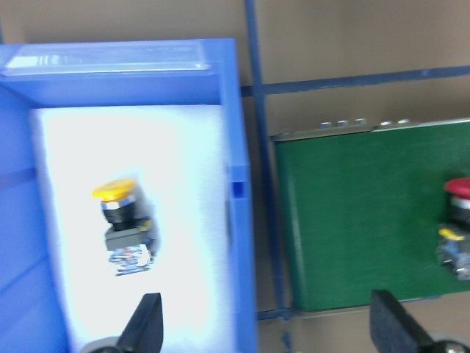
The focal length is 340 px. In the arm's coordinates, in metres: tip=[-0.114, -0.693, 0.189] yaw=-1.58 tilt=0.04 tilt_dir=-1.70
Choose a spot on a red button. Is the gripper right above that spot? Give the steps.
Red button: at (457, 187)
Going straight down, the gripper lands at: (253, 257)
Gap right in the picture ≈ 0.168 m
Gap up in the picture ≈ 0.034 m
Picture right, in the arm's axes = (cos(yaw), sin(yaw)) = (cos(-1.58), sin(-1.58)) = (-0.009, -1.000)
Picture up, in the arm's axes = (-sin(yaw), cos(yaw)) = (1.000, -0.009)
Move = gap right * picture right + gap up * picture up = 0.168 * (-0.009, -1.000) + 0.034 * (1.000, -0.009) = (0.032, -0.168) m
Goal = tip + move = (-0.114, -0.693) + (0.032, -0.168) = (-0.082, -0.861) m
Distance to move = sqrt(0.032^2 + (-0.168)^2) = 0.171 m
Lined up (within 0.02 m)? 0.171 >= 0.02, so no
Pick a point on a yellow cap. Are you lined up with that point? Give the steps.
Yellow cap: at (116, 190)
Going straight down, the gripper lands at: (253, 257)
Gap right in the picture ≈ -0.107 m
Gap up in the picture ≈ 0.034 m
Picture right, in the arm's axes = (cos(yaw), sin(yaw)) = (cos(-1.58), sin(-1.58)) = (-0.009, -1.000)
Picture up, in the arm's axes = (-sin(yaw), cos(yaw)) = (1.000, -0.009)
Move = gap right * picture right + gap up * picture up = -0.107 * (-0.009, -1.000) + 0.034 * (1.000, -0.009) = (0.035, 0.107) m
Goal = tip + move = (-0.114, -0.693) + (0.035, 0.107) = (-0.079, -0.586) m
Distance to move = sqrt(0.035^2 + 0.107^2) = 0.113 m
Lined up (within 0.02 m)? 0.113 >= 0.02, so no
